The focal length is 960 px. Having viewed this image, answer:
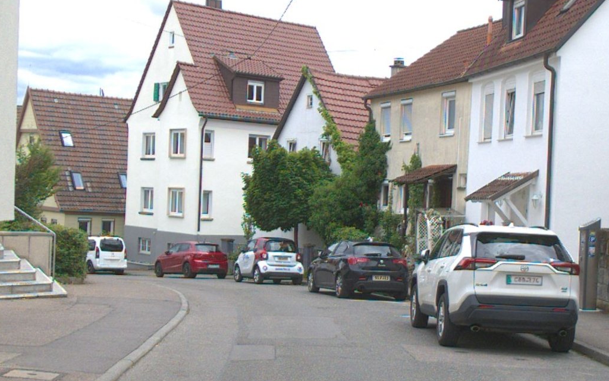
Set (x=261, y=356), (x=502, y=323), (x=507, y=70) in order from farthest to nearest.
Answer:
1. (x=507, y=70)
2. (x=502, y=323)
3. (x=261, y=356)

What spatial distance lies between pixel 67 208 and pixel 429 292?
43959 mm

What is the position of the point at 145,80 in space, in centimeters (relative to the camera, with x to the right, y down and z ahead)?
(-876, -575, 5335)

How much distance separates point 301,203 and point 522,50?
1414 centimetres

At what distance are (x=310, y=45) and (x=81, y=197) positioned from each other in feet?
52.5

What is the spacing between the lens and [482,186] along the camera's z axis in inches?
1107

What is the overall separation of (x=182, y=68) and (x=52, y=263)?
28.0 meters

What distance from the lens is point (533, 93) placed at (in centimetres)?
2507

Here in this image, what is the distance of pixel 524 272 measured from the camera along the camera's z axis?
1256 centimetres

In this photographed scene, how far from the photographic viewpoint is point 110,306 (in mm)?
17325

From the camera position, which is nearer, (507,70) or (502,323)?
(502,323)

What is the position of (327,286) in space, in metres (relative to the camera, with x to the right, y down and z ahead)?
(0.62, 2.40, 25.21)

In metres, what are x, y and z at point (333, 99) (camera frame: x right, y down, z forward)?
(1.26, -3.67, 40.85)

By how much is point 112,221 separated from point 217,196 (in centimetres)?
1225

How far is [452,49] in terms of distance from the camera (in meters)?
35.0

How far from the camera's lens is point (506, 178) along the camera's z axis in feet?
83.0

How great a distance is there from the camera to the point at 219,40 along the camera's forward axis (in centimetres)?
5168

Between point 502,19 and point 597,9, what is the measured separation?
11254 mm

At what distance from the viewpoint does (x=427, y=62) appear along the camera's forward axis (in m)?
35.3

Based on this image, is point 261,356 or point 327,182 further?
point 327,182

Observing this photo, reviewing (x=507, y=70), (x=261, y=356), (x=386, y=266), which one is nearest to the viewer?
(x=261, y=356)

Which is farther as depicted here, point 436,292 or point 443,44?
point 443,44

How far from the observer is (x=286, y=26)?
55.9 metres
